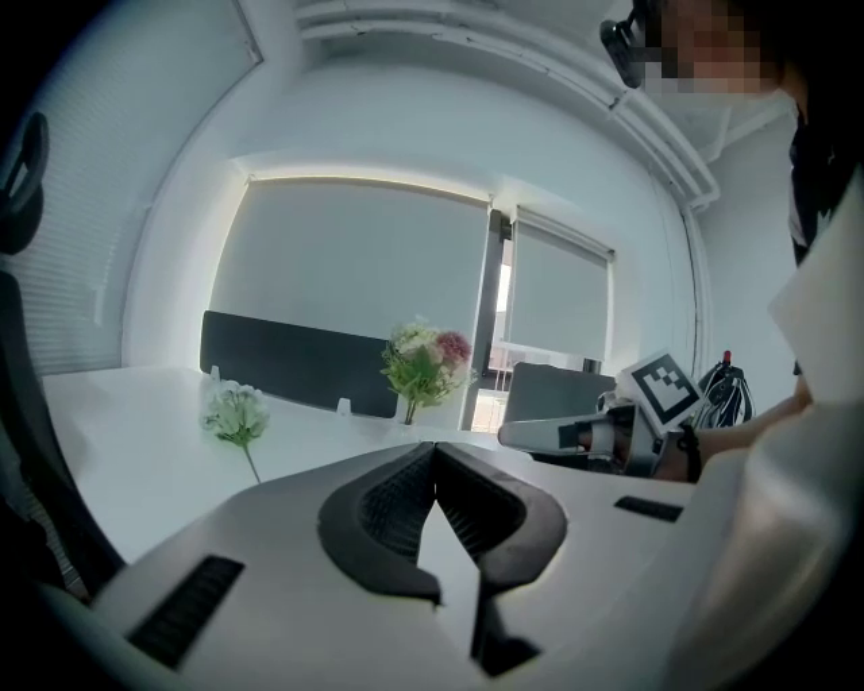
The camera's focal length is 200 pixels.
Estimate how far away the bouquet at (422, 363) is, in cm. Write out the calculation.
Real span ≈ 15.1 cm
Edge pixels: (390, 385), (463, 336)
Span in the image = √((463 − 390)² + (385 − 336)²) = 88 px
Depth = focal length × real span ÷ span in the image = 200 × 15.1 ÷ 88 = 34.3 cm
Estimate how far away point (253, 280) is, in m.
0.695
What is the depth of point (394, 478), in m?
0.068
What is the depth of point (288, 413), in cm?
49.9
